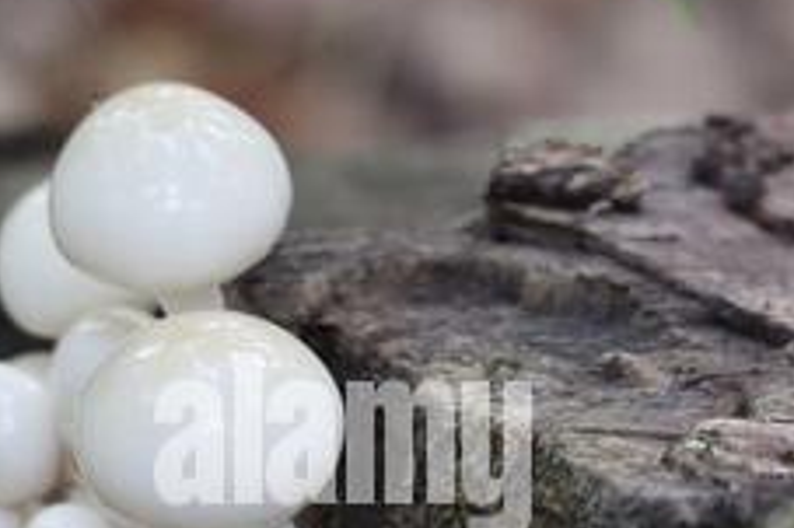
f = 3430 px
Prompt: camera to the mushroom cluster at <145, 505> distance pls
Tell me briefly.
Response: Looks like 37.8 centimetres.

Prompt: Give me the depth of the white mushroom at <215, 435>. Answer in a sentence.
Response: The white mushroom at <215, 435> sits about 37.5 centimetres away.

